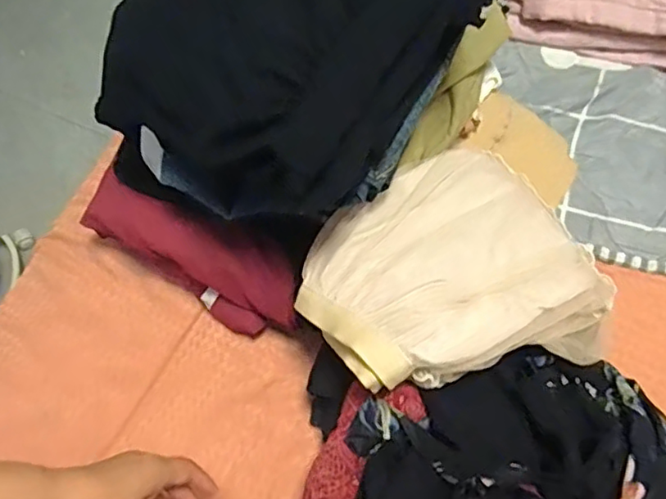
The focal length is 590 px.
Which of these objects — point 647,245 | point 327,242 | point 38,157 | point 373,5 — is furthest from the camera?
point 38,157

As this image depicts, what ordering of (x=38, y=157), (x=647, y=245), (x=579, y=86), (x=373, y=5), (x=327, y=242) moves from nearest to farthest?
1. (x=373, y=5)
2. (x=327, y=242)
3. (x=647, y=245)
4. (x=579, y=86)
5. (x=38, y=157)

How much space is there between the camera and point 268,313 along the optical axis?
0.690m

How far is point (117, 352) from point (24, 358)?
0.123m

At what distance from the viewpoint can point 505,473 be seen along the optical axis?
495 millimetres

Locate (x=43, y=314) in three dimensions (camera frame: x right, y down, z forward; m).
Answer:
(-0.370, 0.083, 0.760)

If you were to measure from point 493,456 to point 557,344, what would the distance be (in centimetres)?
12.4

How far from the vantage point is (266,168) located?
1.543ft

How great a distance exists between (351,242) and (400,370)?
14.1cm

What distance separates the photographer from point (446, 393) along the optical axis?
534 millimetres

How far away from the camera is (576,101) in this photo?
0.802 m

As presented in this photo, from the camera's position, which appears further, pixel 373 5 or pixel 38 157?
pixel 38 157

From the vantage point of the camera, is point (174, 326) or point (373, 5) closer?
point (373, 5)

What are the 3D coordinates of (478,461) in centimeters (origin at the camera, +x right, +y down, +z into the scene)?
(12.4, 18.1, 50.6)

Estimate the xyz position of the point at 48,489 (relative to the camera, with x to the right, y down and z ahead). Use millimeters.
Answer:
(-190, 161, 397)

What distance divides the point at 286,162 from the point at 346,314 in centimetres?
15.4

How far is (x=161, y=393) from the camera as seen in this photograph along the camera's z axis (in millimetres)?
719

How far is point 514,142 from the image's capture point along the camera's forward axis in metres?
0.714

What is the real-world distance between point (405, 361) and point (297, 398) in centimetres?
24.2

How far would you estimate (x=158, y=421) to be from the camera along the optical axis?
70.8 cm

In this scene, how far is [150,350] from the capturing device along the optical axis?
28.88 inches

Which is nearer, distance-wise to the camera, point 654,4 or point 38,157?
point 654,4

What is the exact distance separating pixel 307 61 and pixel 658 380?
1.833 ft
